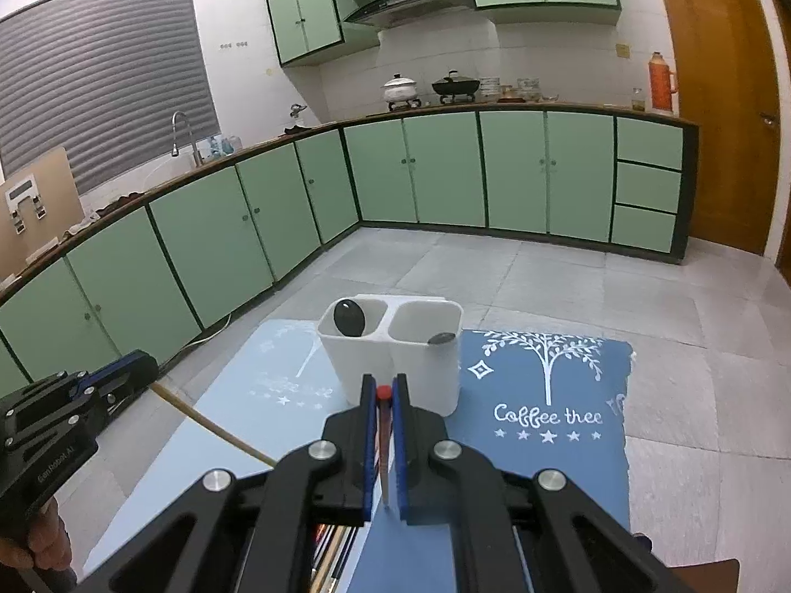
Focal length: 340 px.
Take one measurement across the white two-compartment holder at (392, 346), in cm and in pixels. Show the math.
Physical size: about 13.9 cm
Edge pixels: (326, 350), (458, 357)
Apparent size = sqrt((458 - 326)^2 + (357 - 350)^2) = 132 px
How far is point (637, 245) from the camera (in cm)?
140.3
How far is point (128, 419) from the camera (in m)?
1.134
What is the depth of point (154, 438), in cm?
103.6
